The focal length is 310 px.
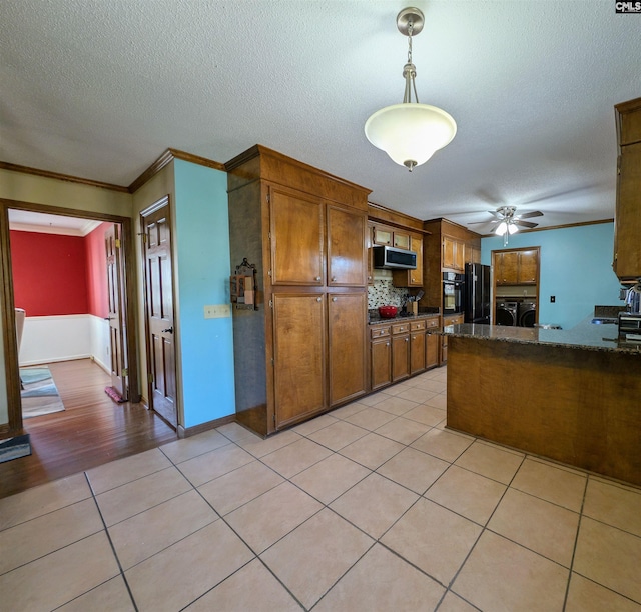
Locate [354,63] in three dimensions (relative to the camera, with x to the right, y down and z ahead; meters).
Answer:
(0.17, -1.22, 1.53)

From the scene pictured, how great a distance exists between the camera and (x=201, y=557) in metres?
1.45

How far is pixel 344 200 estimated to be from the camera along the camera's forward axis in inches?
125

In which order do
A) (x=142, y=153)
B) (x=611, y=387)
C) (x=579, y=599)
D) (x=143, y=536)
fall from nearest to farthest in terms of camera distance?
(x=579, y=599)
(x=143, y=536)
(x=611, y=387)
(x=142, y=153)

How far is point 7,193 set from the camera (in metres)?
2.65

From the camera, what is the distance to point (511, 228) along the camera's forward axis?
15.1 feet

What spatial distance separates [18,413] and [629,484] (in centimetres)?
479

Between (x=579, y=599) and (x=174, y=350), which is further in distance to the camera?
(x=174, y=350)

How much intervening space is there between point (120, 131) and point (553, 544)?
3536 mm

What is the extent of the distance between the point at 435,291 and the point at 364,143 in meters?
3.12

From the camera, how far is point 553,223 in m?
5.24

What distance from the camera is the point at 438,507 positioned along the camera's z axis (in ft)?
5.76

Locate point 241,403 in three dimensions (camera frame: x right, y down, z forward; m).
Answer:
(-0.74, 0.92, 2.86)

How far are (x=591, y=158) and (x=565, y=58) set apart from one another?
5.35ft

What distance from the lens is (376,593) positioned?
1.27 m

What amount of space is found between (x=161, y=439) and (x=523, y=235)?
6633mm

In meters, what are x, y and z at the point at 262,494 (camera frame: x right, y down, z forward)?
(-0.36, 1.17, 1.89)

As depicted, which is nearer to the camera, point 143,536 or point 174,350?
point 143,536

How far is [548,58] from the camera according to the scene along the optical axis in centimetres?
151

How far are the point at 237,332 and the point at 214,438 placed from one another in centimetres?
93

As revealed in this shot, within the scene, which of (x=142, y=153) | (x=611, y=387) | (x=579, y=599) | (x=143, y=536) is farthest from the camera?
(x=142, y=153)

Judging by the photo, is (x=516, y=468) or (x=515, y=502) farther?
(x=516, y=468)

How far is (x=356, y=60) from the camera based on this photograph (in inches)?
59.3
